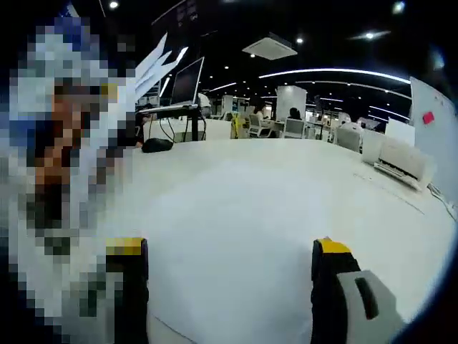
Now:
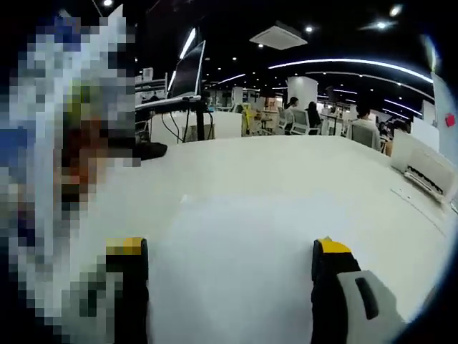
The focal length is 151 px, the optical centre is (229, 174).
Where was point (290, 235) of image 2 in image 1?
[258, 185]
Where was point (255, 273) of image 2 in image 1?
[236, 197]
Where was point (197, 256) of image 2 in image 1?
[204, 190]
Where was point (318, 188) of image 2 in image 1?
[282, 168]
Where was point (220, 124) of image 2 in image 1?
[210, 132]
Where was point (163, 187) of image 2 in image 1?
[176, 165]
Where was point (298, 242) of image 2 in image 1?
[263, 187]
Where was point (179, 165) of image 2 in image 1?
[184, 155]
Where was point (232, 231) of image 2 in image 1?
[223, 182]
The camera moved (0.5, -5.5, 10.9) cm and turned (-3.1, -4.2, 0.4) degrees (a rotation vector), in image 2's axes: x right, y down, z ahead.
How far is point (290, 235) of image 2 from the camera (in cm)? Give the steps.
Match in image 1: (258, 185)
Lens distortion: too large to triangulate
Depth by eye ≈ 12.8 cm
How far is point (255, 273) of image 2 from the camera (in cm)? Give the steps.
Match in image 1: (236, 197)
Lens distortion: too large to triangulate
Depth by eye ≈ 9.5 cm
